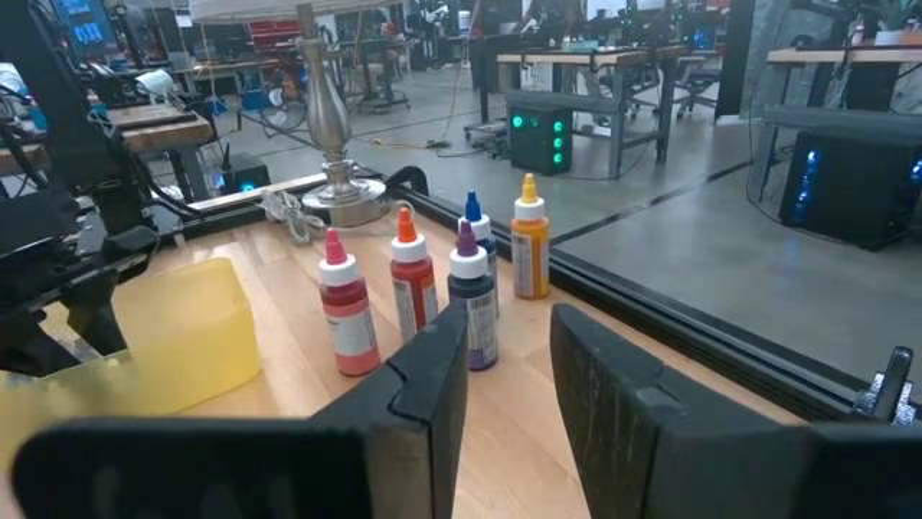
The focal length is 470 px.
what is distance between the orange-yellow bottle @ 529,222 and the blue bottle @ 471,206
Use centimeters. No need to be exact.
Estimated: 6 cm.
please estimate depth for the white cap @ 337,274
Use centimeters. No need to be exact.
That's 33 cm.
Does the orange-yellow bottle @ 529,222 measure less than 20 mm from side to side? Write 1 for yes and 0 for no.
0
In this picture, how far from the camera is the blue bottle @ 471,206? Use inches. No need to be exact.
The blue bottle @ 471,206 sits about 16 in away.
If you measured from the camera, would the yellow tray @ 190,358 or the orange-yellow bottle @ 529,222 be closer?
The yellow tray is in front.
